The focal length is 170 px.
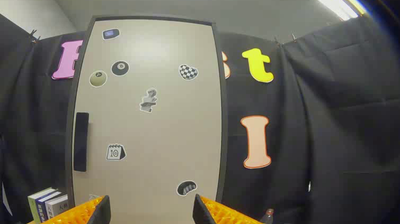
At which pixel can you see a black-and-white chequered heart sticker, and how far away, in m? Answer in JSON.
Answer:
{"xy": [188, 71], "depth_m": 0.422}

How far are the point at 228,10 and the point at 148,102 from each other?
2612mm

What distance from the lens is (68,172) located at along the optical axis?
11.35 inches

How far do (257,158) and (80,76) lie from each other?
3.149 feet

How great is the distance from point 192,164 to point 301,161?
883 millimetres

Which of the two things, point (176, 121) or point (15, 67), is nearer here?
point (176, 121)

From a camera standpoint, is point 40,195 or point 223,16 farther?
point 223,16

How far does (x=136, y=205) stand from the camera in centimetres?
32.8

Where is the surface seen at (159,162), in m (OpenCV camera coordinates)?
(-0.088, 0.128, 0.361)

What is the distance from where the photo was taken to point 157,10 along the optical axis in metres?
2.20

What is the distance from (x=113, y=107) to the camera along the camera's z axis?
13.88 inches

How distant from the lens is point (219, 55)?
17.94 inches

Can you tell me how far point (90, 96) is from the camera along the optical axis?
0.34 meters

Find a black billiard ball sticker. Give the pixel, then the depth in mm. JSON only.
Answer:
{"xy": [120, 68], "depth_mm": 378}

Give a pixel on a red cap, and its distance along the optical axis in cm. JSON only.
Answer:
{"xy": [268, 215], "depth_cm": 64.9}

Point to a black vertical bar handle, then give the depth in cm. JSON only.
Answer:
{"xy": [81, 141], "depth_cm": 30.6}

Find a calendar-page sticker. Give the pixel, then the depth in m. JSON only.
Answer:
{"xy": [116, 152], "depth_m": 0.336}

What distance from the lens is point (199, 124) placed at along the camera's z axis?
0.40 meters

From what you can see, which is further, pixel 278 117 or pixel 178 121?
pixel 278 117

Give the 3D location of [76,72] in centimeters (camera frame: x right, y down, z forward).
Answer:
(-29.8, -12.5, 34.3)

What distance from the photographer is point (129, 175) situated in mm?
336

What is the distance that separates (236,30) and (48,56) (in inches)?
103.60
